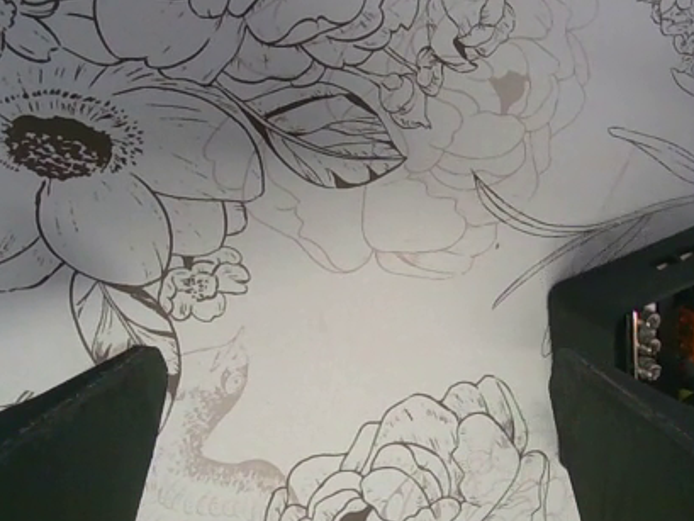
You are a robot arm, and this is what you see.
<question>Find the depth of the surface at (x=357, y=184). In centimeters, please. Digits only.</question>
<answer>19</answer>
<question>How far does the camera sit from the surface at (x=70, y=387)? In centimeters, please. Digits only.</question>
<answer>12</answer>
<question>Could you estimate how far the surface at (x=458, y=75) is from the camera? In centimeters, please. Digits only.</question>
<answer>20</answer>
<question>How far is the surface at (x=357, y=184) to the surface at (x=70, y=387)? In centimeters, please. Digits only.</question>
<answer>10</answer>
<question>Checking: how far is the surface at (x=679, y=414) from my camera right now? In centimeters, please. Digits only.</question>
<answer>10</answer>
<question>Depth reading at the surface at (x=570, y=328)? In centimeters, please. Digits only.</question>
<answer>23</answer>
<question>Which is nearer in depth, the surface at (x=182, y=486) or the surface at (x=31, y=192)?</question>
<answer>surface at (x=31, y=192)</answer>
